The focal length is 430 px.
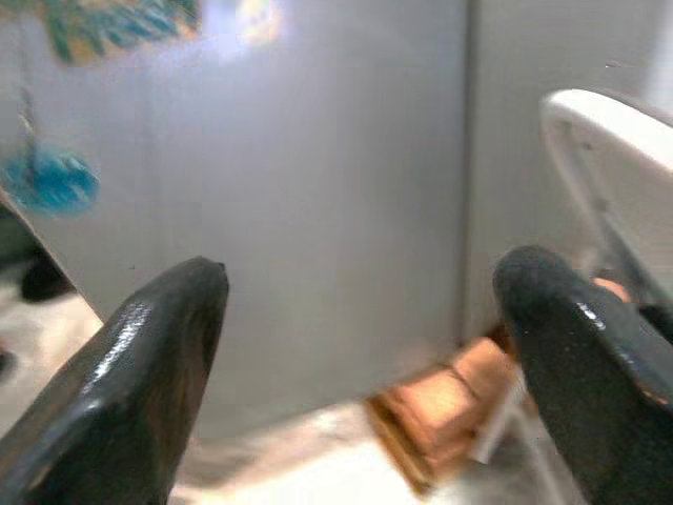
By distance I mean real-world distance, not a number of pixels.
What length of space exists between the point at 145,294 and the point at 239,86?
0.310m

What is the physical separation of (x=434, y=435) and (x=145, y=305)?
0.763 metres

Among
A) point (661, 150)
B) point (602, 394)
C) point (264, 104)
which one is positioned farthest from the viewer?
point (264, 104)

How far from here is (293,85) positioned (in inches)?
14.45

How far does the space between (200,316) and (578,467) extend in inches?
2.83

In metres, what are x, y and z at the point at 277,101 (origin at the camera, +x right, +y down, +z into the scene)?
(-0.049, -0.128, 0.369)

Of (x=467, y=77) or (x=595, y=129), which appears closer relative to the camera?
(x=595, y=129)

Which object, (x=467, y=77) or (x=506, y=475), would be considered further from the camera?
(x=506, y=475)

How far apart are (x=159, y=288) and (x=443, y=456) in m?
0.814

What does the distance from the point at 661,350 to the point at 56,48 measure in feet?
1.190

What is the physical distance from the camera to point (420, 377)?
2.573 feet

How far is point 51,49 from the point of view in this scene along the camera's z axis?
11.38 inches

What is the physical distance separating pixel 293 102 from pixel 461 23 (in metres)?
0.182

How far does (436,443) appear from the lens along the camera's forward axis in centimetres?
74.2

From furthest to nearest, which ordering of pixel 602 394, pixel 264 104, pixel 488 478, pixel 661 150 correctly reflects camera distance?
pixel 488 478 > pixel 264 104 > pixel 661 150 > pixel 602 394

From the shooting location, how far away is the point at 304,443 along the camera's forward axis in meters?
0.898

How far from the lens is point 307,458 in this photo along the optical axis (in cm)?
87.4

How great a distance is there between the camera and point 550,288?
0.078m

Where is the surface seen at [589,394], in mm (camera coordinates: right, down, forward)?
(42, 24, 69)

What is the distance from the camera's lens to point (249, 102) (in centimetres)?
35.9

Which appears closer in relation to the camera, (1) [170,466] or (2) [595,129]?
(1) [170,466]

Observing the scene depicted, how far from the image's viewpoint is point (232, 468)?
2.888 ft

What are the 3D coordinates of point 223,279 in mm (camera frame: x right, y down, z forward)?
(-25, 7, 96)
